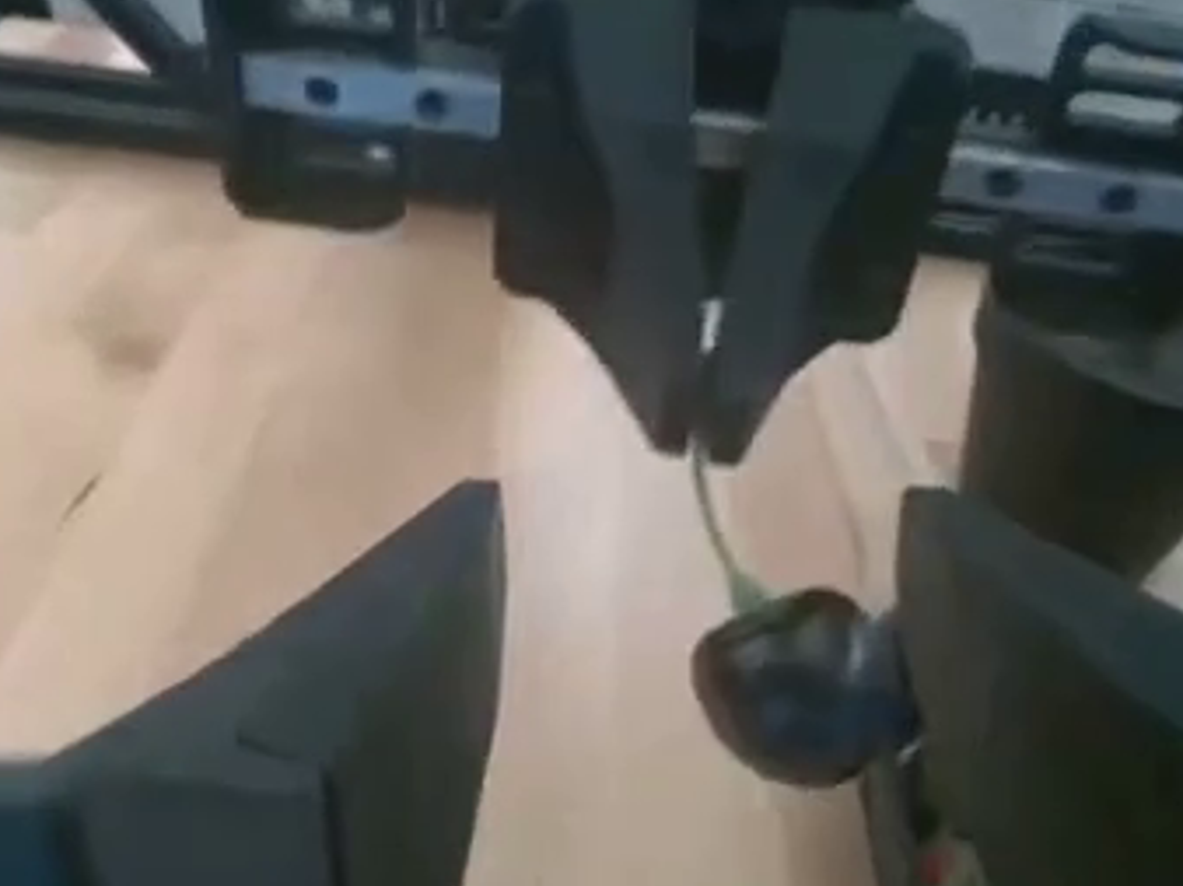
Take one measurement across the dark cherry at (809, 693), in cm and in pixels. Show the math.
Actual size ≈ 2.4 cm
Opposite edges: (764, 602), (850, 774)
Size in pixels = √((850 - 764)² + (774 - 602)²) = 192 px
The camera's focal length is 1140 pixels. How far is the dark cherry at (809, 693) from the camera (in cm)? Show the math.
Distance from the camera = focal length × actual size / size in pixels = 1140 × 2.4 / 192 = 14.2 cm
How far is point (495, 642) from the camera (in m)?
0.10
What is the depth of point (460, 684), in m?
0.08
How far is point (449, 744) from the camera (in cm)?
7.8
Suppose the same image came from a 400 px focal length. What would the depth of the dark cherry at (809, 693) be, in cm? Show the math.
Distance from the camera = focal length × actual size / size in pixels = 400 × 2.4 / 192 = 5.0 cm
